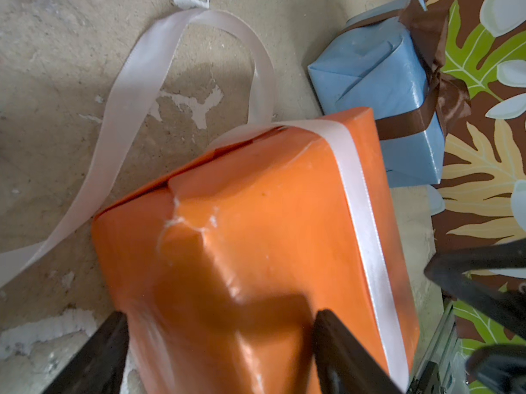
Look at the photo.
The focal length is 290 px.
Question: Would panning the wrist camera slightly left bring the light blue box located at (366, 72) nearer the image centre?
Answer: No

Question: To bring the brown ribbon located at (426, 23) within the gripper's grasp, should the gripper travel toward the camera image's right side?
Answer: Yes

